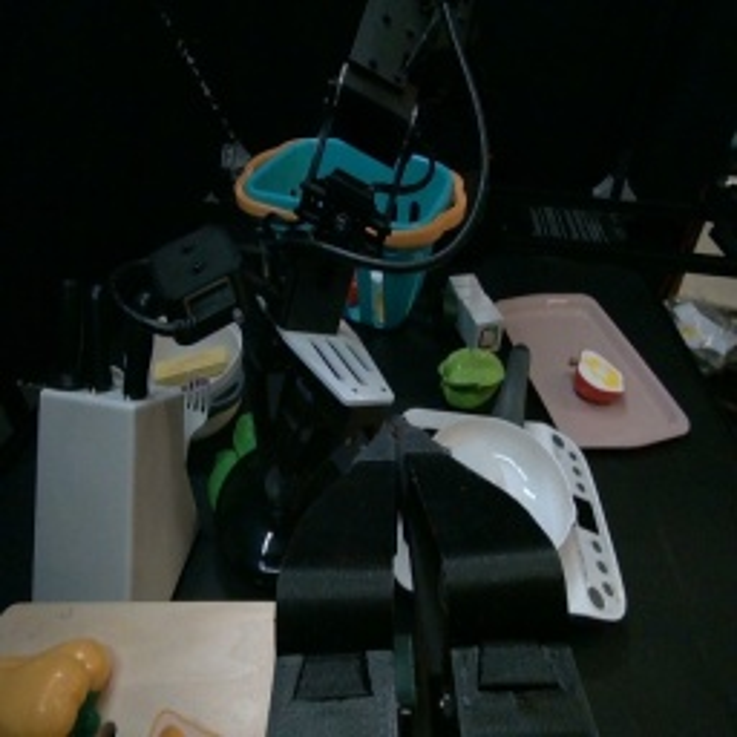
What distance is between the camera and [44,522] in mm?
332

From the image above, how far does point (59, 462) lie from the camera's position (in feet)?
1.070

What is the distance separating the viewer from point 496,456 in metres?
0.458

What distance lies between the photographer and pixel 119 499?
1.057ft

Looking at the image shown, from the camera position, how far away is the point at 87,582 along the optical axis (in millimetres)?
331

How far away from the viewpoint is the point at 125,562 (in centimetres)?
32.5

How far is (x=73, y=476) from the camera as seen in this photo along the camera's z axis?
326 mm

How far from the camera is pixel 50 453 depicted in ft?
1.068
